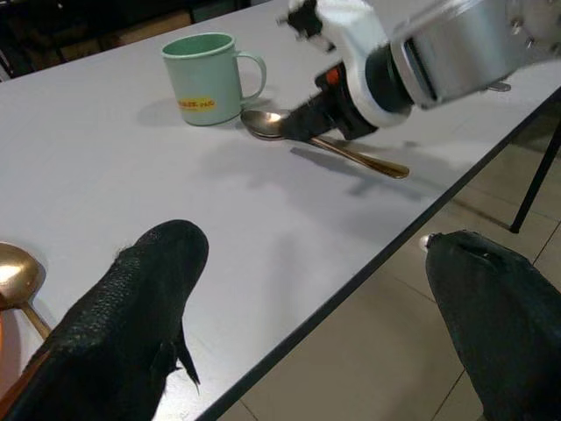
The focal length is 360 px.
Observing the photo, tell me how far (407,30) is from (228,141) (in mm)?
211

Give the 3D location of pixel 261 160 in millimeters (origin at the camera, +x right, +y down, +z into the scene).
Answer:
(-21, -48, 334)

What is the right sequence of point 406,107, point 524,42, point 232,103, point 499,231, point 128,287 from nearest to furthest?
1. point 128,287
2. point 524,42
3. point 406,107
4. point 232,103
5. point 499,231

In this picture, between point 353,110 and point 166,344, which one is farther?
point 353,110

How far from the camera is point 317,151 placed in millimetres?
334

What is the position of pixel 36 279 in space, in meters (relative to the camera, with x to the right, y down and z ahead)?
(-0.167, 0.046, 0.239)

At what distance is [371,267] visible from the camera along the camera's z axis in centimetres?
24.0

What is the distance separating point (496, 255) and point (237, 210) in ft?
0.742

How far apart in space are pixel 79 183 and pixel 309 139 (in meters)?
0.221

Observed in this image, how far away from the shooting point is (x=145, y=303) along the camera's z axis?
0.066 meters

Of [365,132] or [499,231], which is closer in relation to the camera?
[365,132]

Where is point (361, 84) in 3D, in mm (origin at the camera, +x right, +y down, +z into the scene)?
(50, -82, 229)

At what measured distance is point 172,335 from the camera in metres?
0.079

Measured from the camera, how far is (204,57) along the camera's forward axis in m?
0.344

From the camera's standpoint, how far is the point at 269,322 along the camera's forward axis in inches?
8.32

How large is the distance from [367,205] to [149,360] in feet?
0.750

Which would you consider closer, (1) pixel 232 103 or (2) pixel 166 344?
(2) pixel 166 344

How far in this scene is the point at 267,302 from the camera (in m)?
0.222

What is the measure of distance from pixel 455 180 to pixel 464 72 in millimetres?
121

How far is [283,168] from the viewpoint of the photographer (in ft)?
1.050

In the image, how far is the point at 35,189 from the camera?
33.5 cm

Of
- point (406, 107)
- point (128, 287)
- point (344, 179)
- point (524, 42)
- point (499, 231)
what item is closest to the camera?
point (128, 287)

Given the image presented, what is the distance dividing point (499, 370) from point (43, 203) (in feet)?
1.174
